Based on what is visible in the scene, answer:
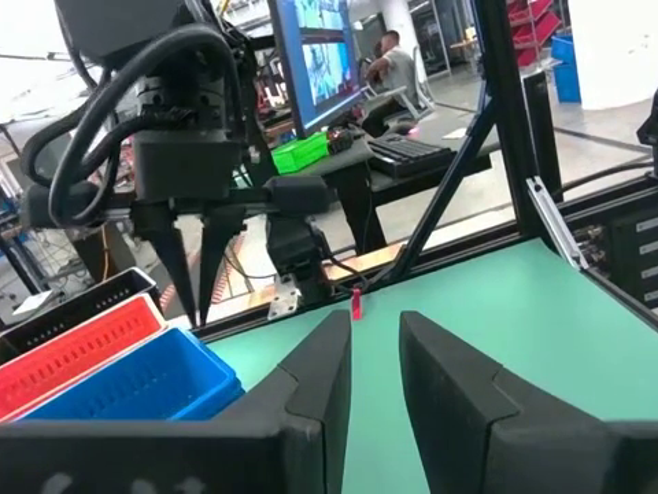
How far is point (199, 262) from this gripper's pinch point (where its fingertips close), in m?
0.235

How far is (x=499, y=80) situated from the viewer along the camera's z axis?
0.601m

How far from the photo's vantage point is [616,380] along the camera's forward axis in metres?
0.405

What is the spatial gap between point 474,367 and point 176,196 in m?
0.236

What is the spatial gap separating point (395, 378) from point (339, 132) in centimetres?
88.5

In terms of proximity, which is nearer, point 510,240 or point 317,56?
point 510,240

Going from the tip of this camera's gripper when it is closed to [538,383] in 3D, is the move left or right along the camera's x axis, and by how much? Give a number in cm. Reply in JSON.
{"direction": "right", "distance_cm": 19.6}

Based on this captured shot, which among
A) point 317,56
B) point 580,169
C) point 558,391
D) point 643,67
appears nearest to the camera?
point 558,391

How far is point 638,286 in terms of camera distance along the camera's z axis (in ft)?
2.354

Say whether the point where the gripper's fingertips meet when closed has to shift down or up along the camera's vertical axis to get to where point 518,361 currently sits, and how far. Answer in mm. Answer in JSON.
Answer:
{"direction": "down", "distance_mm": 102}

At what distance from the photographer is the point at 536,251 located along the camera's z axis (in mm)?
649

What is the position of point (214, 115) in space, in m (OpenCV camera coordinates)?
(-0.073, -0.083, 0.283)

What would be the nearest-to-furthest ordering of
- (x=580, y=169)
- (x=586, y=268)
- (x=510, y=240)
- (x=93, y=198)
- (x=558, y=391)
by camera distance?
(x=93, y=198)
(x=558, y=391)
(x=586, y=268)
(x=510, y=240)
(x=580, y=169)

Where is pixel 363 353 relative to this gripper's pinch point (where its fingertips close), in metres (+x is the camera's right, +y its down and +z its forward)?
(0.034, 0.119, 0.471)

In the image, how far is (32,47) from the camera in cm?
421.2

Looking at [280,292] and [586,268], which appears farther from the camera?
[280,292]

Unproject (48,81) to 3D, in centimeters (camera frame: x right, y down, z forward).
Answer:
(-277.2, -163.4, 440.9)

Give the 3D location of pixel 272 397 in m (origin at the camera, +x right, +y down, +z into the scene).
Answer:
(-0.008, 0.021, 0.063)

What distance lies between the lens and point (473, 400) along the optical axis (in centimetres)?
6.3

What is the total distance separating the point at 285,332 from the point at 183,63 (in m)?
0.485

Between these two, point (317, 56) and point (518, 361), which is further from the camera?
point (317, 56)

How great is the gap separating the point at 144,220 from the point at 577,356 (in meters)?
0.426

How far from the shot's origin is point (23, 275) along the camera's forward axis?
4.187 metres

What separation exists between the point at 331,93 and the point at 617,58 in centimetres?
410.0

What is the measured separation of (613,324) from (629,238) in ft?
0.956

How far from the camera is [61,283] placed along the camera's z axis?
4238mm

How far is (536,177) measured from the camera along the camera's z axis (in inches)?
25.21
